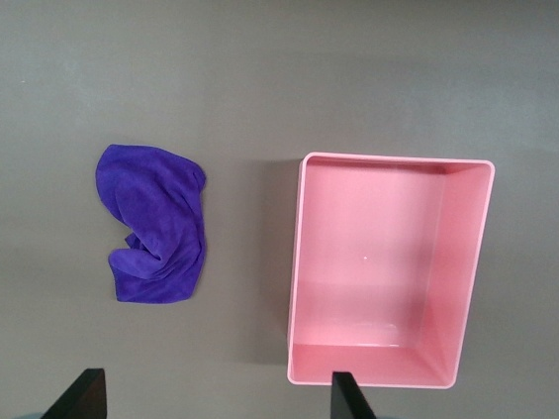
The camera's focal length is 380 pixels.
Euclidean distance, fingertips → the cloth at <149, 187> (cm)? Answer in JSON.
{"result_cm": 43.2}
